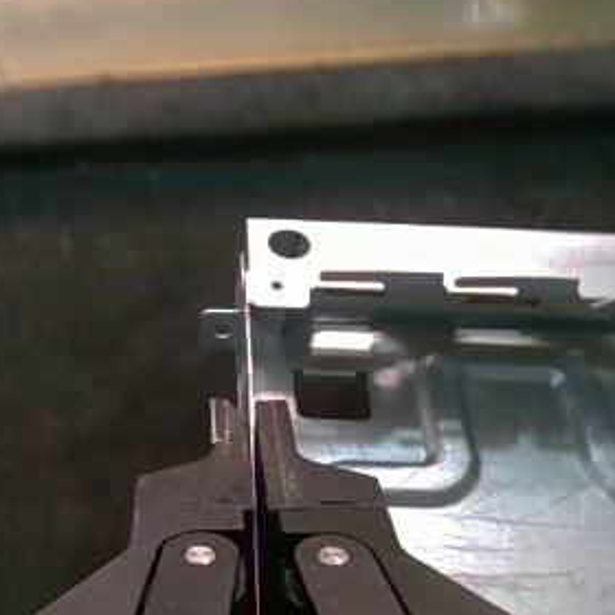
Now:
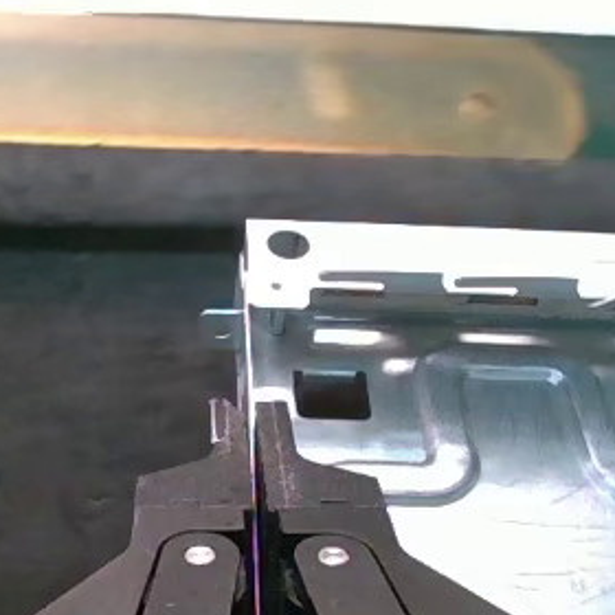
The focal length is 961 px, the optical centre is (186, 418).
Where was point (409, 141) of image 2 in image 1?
[587, 33]
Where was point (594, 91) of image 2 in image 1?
out of view
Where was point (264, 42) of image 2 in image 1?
out of view
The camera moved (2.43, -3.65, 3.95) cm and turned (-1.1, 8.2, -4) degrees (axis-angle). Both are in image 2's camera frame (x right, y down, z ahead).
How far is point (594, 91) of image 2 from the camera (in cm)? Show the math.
In image 1: out of view, so can't triangulate
Depth ≈ 24.5 cm
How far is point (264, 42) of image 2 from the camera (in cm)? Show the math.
In image 1: out of view, so can't triangulate
Depth ≈ 23.7 cm
